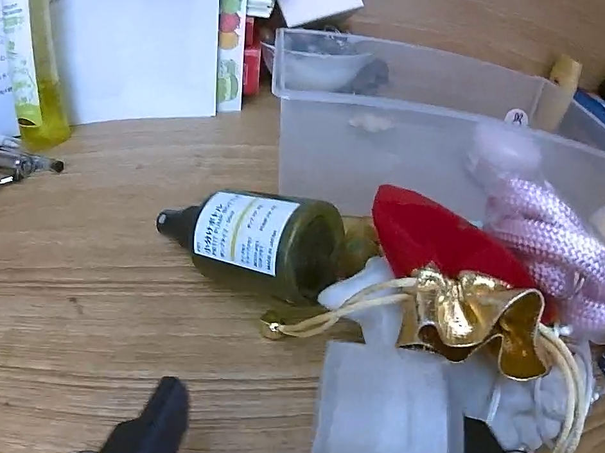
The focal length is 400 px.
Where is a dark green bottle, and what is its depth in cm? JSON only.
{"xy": [268, 244], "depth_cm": 13.7}
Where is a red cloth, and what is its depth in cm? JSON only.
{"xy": [418, 233], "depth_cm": 12.4}
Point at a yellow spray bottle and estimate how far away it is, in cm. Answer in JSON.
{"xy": [29, 102], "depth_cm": 22.0}
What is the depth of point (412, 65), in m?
0.29
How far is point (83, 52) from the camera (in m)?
0.24
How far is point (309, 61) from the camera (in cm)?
29.4
